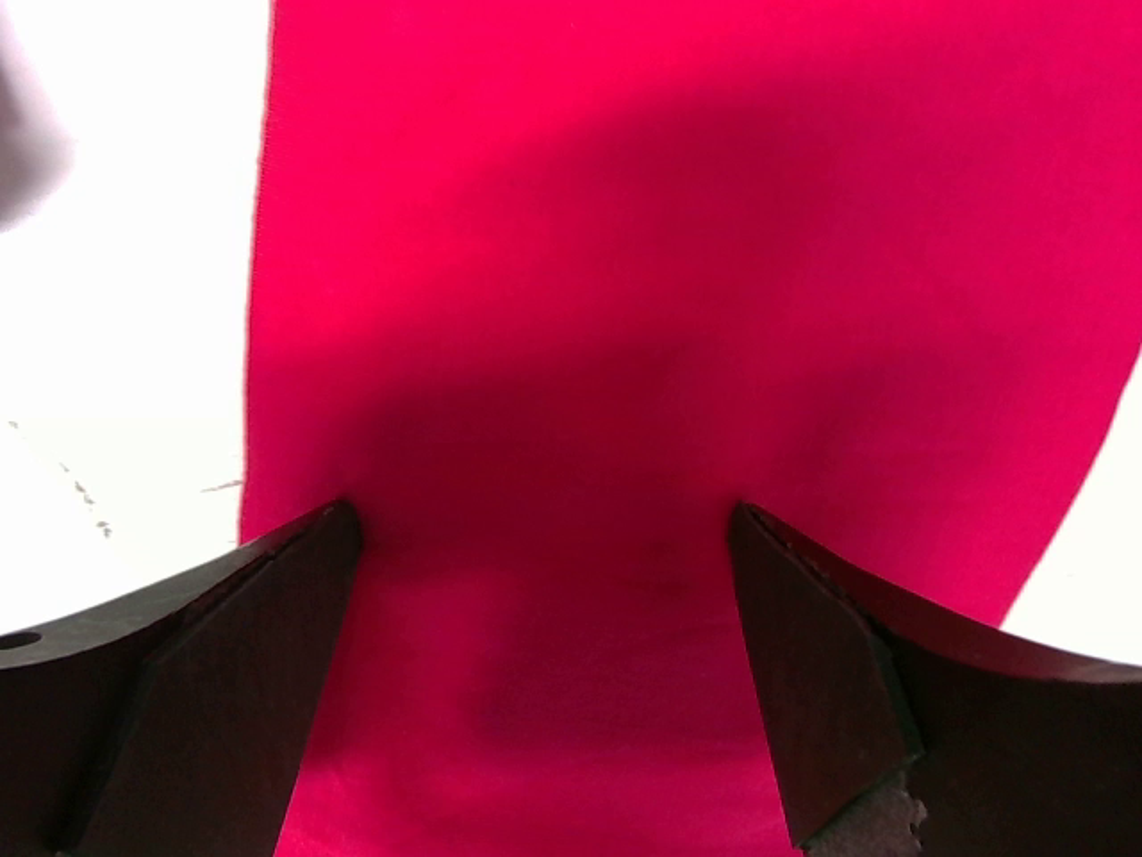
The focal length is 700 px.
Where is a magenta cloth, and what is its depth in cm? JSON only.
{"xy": [612, 268], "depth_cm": 13.2}
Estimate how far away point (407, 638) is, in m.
0.160
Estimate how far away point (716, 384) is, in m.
0.139
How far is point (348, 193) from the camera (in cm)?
12.7
